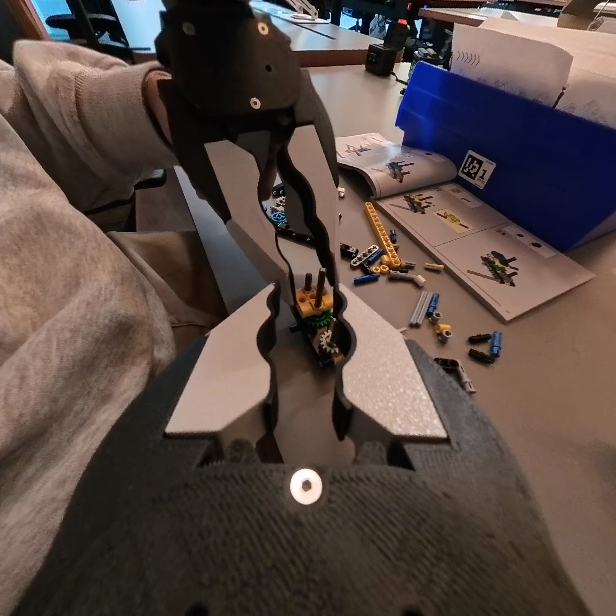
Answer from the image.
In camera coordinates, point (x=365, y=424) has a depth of 2.7 in.
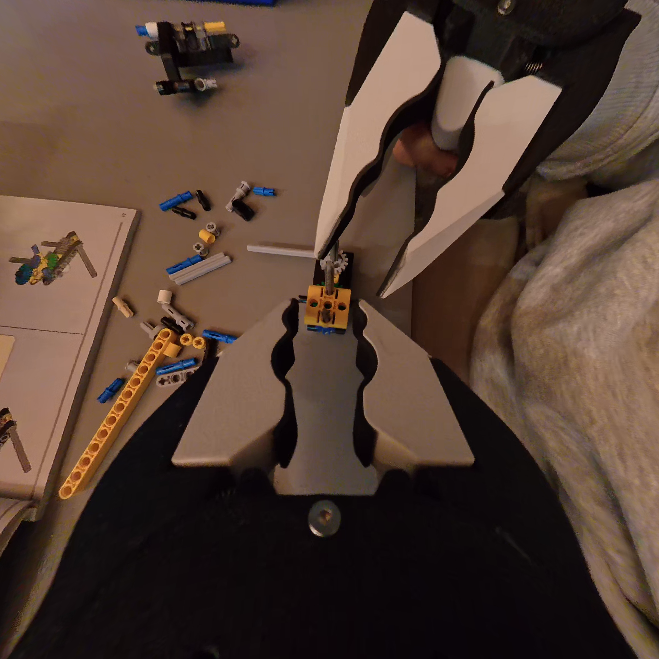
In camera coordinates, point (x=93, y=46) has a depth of 9.6 in.
